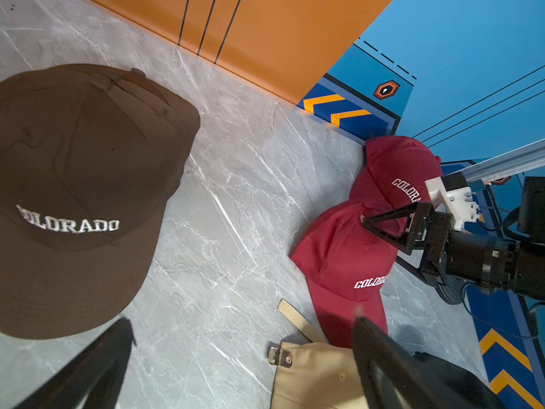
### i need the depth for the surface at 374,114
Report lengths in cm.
57.2 cm

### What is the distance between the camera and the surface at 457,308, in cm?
61.3 cm

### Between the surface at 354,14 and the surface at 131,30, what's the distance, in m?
0.362 m

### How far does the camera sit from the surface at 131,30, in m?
0.347 m

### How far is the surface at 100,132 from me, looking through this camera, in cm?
16.4 cm

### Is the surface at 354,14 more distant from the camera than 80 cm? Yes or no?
No

